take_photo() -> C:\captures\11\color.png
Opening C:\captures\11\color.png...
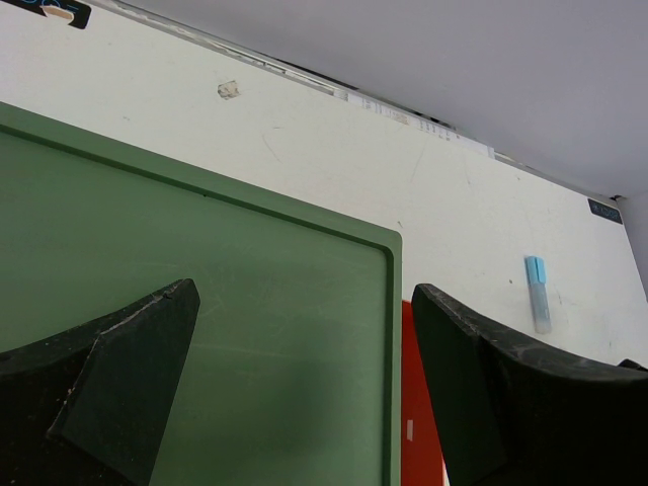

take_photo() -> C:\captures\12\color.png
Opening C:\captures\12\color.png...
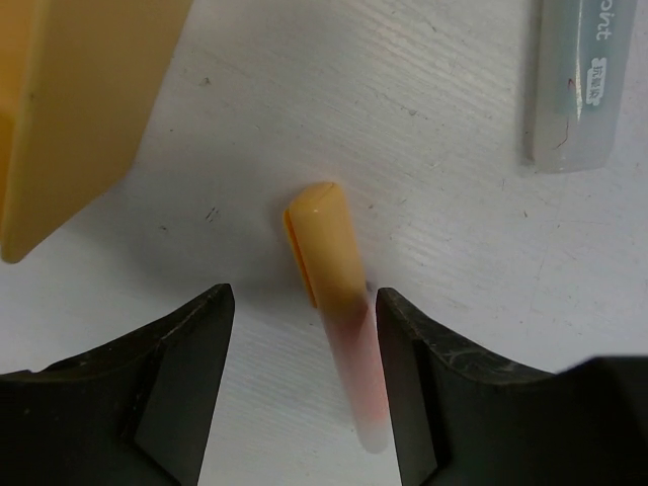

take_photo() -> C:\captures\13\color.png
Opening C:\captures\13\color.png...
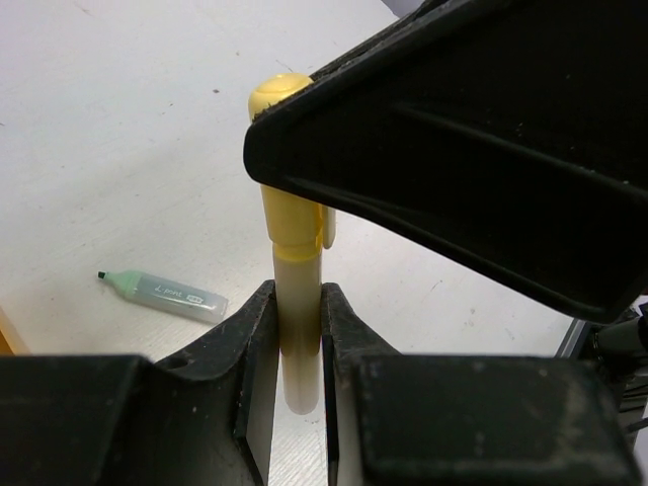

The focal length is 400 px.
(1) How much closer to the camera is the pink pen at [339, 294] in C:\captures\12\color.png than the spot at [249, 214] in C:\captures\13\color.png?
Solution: 24.8 centimetres
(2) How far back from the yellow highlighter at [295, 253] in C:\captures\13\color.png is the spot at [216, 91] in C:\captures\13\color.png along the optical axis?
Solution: 33.7 centimetres
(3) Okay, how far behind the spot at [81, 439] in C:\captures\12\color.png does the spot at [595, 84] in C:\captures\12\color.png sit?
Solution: 5.8 centimetres
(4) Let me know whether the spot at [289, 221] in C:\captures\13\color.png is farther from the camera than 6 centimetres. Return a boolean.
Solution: true
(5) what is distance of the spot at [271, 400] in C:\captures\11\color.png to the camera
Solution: 15.5 centimetres
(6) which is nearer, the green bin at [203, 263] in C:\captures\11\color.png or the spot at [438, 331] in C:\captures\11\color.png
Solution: the spot at [438, 331] in C:\captures\11\color.png
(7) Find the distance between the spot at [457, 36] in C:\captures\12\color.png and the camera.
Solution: 12.1 centimetres
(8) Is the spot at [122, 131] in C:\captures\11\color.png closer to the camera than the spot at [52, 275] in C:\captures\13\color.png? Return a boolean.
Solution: false
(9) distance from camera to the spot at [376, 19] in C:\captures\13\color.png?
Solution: 62.9 centimetres
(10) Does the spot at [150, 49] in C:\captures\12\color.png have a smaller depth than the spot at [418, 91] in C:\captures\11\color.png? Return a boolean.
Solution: true
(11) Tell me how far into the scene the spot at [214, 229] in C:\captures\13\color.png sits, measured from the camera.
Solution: 37.1 centimetres
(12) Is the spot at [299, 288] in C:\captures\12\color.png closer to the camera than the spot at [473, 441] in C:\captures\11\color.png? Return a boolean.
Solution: false
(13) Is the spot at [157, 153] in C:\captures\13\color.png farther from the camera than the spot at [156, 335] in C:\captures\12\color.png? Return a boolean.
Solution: true
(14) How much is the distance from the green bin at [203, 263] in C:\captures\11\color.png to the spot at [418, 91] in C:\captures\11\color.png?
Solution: 53.6 centimetres
